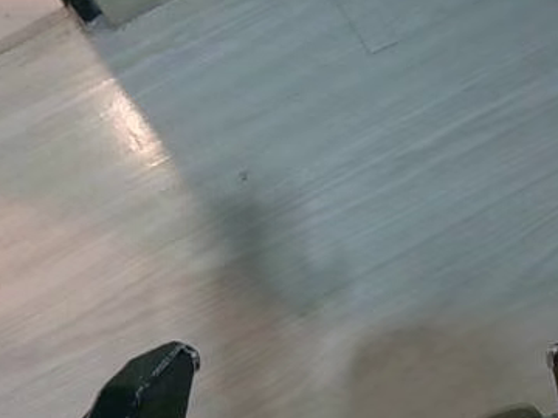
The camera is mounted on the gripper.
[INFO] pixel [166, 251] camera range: 56.3 cm
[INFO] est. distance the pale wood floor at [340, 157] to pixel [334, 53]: 11.1 cm
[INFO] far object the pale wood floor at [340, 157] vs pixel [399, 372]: the pale wood floor at [340, 157]
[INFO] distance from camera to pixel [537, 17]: 58.6 cm
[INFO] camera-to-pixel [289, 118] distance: 59.5 cm
